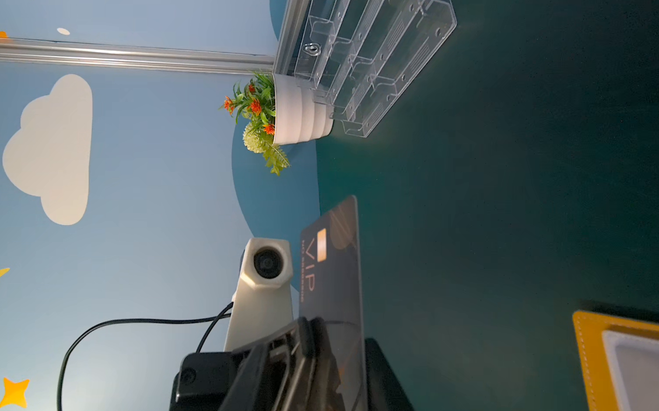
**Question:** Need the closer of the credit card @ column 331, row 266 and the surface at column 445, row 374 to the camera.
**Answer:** credit card @ column 331, row 266

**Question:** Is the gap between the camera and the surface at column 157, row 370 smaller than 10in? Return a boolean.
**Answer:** False

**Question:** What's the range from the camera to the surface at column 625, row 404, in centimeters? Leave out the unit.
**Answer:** 16.6

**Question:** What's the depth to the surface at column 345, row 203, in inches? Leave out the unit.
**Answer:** 3.6

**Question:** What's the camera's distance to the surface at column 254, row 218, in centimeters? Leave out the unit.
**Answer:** 70.2

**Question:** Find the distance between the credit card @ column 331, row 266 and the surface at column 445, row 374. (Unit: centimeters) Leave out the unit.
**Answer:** 27.0

